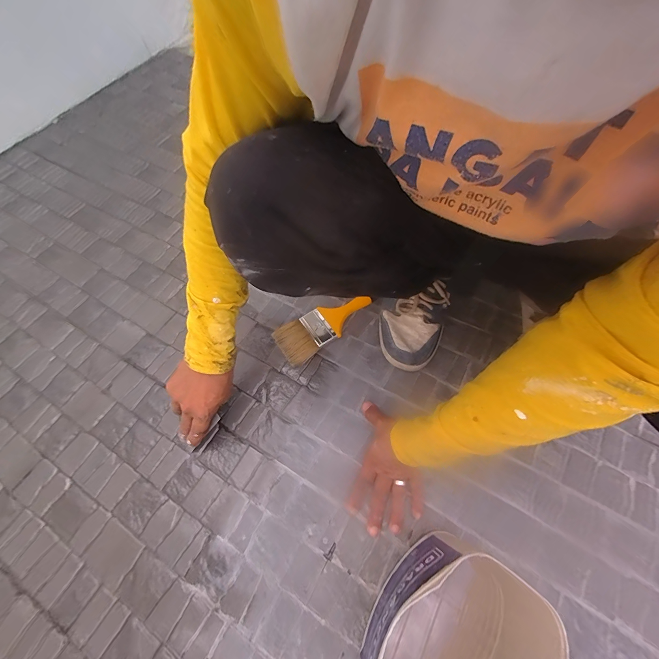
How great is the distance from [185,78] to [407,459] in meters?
1.38

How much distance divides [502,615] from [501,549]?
0.09 m

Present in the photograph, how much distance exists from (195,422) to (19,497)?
0.33 m

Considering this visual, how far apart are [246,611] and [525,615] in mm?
328

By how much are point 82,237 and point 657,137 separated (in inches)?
37.66

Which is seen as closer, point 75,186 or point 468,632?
point 468,632

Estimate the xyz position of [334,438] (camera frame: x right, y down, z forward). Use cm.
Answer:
(0.7, 17.2, 49.0)

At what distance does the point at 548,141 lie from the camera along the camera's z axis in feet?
0.52

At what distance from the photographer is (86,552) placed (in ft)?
1.46

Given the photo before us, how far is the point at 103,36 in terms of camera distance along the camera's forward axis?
1028 mm

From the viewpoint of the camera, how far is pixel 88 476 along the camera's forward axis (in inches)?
19.21

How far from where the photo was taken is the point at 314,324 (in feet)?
1.86

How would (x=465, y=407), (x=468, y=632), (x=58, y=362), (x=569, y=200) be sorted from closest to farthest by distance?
(x=569, y=200) → (x=465, y=407) → (x=468, y=632) → (x=58, y=362)

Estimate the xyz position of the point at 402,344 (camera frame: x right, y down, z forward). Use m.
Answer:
(0.120, 0.025, 0.509)

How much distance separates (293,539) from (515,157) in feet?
1.63

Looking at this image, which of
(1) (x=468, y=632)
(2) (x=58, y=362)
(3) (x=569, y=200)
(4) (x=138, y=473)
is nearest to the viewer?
(3) (x=569, y=200)

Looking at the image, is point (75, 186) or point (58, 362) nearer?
point (58, 362)

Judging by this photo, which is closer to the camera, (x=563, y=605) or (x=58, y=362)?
(x=563, y=605)

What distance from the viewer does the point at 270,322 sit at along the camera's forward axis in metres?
0.60

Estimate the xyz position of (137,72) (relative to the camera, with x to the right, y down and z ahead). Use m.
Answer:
(-0.704, -0.942, 1.133)

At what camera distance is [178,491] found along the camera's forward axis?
1.541ft

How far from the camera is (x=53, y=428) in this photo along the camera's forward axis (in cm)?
52.6

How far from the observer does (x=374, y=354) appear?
55.5 centimetres
